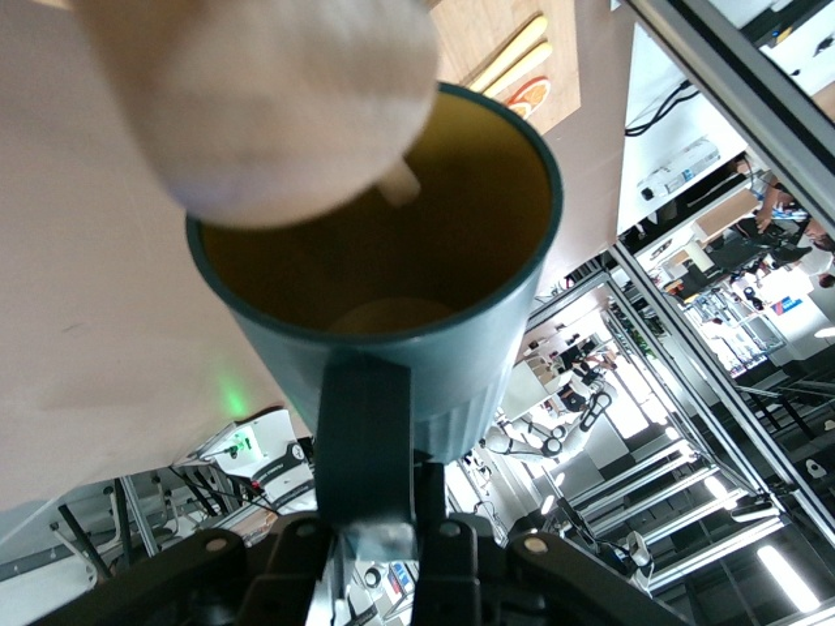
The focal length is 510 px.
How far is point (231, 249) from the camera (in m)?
0.124
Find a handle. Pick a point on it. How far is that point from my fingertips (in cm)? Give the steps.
Where the fingertips would meet: at (389, 509), depth: about 16.4 cm
Handle: at (363, 433), depth: about 9.3 cm
Ahead = object depth - fingertip depth = 9.3 - 16.4 = -7.1 cm
Right of the fingertips: about 0.0 cm
Down from the fingertips: about -4.1 cm
Distance = sqrt(ahead^2 + right^2 + down^2) = sqrt((-7.1)^2 + 0.0^2 + (-4.1)^2) = 8.2 cm
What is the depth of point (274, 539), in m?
0.122
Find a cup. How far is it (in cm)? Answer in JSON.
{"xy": [384, 313], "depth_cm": 19.1}
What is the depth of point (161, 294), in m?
0.559
